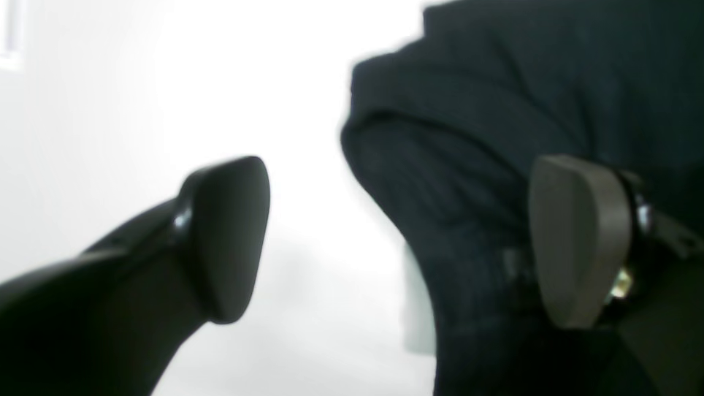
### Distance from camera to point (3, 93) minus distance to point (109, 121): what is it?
About 5.2 cm.

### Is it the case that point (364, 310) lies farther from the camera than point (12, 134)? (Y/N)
N

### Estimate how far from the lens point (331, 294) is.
That's 21.5 cm.

